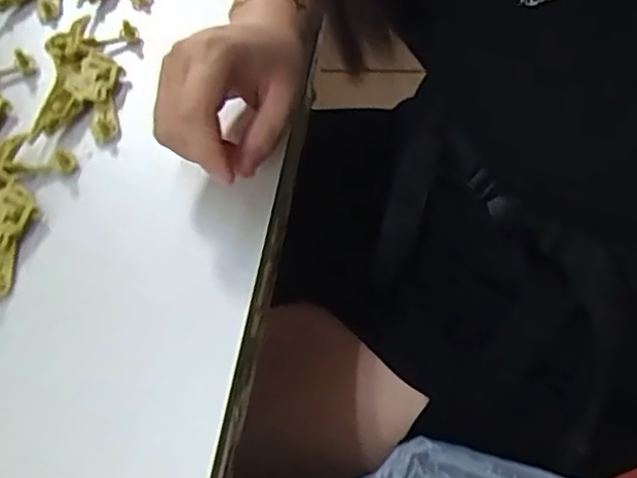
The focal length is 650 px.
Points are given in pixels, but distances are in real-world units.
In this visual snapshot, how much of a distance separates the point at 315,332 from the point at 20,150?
0.219 metres

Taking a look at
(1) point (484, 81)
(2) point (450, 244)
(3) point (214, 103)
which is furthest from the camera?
(2) point (450, 244)

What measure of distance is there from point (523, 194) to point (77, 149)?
0.268 meters

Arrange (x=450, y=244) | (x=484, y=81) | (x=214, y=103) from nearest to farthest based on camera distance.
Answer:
(x=214, y=103) → (x=484, y=81) → (x=450, y=244)

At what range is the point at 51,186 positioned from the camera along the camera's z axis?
1.256 ft

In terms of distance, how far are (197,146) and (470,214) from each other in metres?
0.181

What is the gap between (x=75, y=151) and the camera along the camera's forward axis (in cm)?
39.6

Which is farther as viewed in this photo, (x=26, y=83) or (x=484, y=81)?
(x=26, y=83)

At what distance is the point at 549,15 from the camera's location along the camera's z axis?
38.9cm

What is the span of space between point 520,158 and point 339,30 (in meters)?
0.146

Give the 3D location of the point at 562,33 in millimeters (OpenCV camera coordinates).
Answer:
(149, -125, 392)

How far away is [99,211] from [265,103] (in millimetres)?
126

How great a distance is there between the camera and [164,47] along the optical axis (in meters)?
0.465

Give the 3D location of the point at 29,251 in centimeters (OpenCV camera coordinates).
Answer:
(-15.5, 0.7, 36.3)

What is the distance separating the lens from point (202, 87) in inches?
12.21

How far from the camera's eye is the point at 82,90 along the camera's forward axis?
41.0 centimetres

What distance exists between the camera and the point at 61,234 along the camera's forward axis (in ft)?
1.230

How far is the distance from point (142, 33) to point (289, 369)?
24.5 centimetres

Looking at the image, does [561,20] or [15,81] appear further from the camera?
[15,81]

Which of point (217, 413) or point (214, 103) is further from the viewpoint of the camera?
point (217, 413)

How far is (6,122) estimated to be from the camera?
0.415 m

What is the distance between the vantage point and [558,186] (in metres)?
0.397

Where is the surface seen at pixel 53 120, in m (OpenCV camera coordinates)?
(-0.157, -0.070, 0.407)
